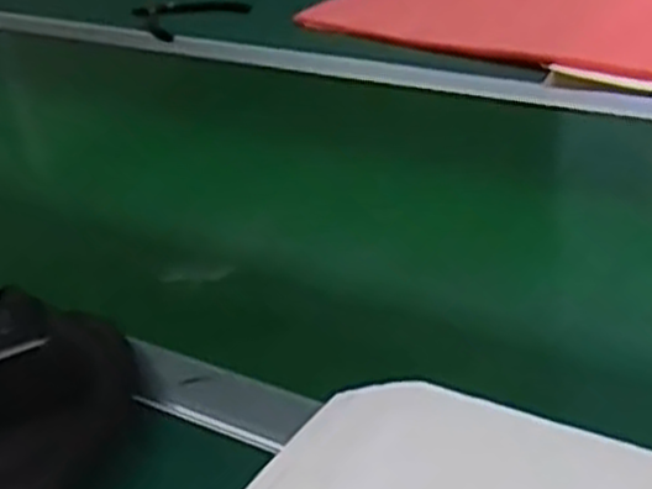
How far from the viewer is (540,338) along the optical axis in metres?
1.560

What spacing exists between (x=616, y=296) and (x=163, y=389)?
3.485 ft

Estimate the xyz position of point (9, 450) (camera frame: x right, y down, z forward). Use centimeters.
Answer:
(-15.5, 10.2, 50.1)

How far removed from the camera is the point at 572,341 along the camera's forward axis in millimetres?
1544

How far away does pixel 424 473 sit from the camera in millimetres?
465

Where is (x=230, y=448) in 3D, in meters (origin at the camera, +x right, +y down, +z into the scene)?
(-0.048, 0.104, 0.502)

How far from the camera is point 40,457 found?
0.496 metres

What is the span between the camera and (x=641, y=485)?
16.85 inches

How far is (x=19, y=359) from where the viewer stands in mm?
532

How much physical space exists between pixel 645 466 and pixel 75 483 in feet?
0.892

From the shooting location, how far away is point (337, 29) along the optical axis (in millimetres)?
1110

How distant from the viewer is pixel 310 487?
475mm

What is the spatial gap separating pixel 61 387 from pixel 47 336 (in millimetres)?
28

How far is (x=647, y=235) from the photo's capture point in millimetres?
1426

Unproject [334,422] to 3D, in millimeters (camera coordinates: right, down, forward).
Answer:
(5, 93, 509)
